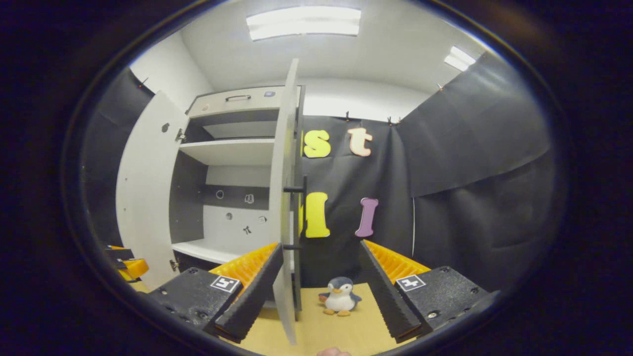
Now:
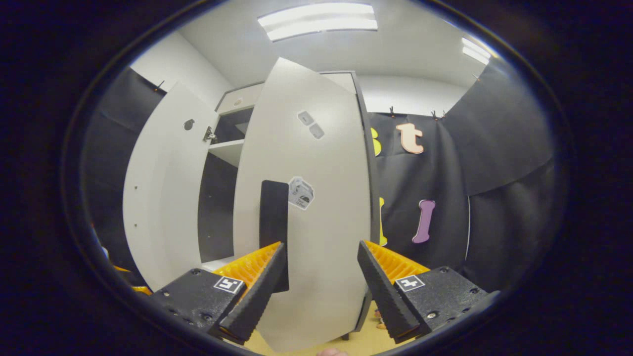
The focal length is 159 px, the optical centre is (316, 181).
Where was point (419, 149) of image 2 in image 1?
[366, 152]
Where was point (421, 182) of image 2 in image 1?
[365, 182]
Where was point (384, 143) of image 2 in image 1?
[333, 145]
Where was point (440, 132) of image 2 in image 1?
[392, 137]
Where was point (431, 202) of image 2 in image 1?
[374, 200]
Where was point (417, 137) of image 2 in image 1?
[366, 141]
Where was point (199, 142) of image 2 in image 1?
[172, 142]
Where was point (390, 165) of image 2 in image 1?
[336, 165]
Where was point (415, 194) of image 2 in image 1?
[358, 192]
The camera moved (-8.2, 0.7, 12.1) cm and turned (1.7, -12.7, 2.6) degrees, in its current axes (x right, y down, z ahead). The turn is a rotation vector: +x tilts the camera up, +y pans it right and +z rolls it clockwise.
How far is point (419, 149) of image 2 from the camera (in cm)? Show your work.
In image 1: (366, 152)
Lens distortion: too large to triangulate
Depth by eye ≈ 80.7 cm
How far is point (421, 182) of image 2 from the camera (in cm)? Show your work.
In image 1: (365, 182)
Lens distortion: too large to triangulate
Depth by eye ≈ 77.0 cm
